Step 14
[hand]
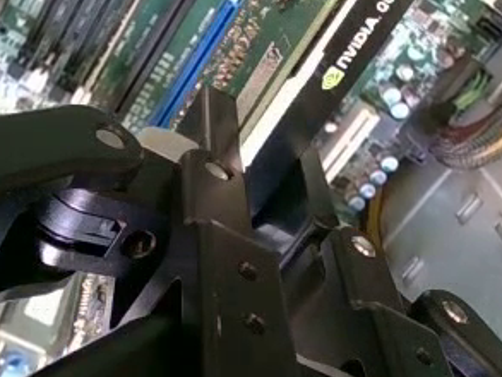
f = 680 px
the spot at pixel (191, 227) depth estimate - 100 mm
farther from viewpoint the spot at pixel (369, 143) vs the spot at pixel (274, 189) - the spot at pixel (369, 143)
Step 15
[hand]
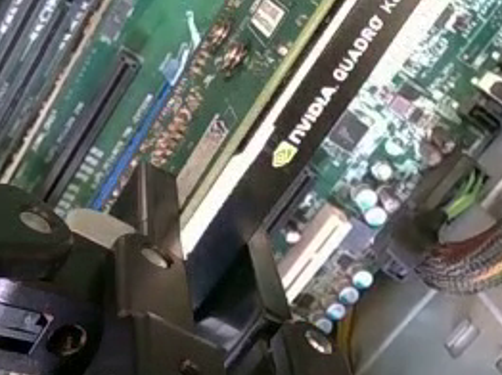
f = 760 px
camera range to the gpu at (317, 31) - 128 mm
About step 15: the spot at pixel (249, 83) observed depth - 138 mm
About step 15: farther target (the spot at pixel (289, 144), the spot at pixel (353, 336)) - the spot at pixel (353, 336)
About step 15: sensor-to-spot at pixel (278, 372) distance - 118 mm
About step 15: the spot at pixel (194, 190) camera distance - 137 mm
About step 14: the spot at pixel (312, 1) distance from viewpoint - 133 mm
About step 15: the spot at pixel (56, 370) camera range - 108 mm
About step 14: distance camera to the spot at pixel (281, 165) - 142 mm
